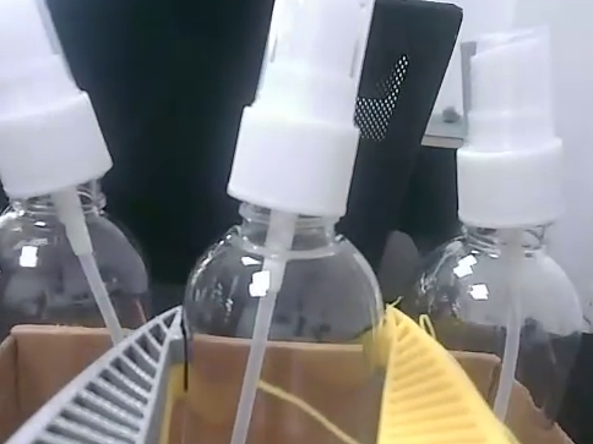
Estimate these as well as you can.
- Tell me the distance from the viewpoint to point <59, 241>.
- 14.5 cm
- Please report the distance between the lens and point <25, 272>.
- 14.5 cm
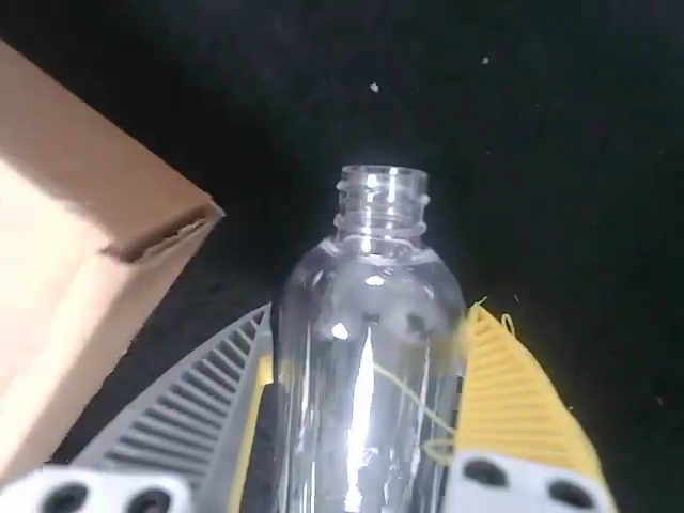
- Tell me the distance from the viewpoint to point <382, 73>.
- 15.7 cm
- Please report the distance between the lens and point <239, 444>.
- 9.7 cm
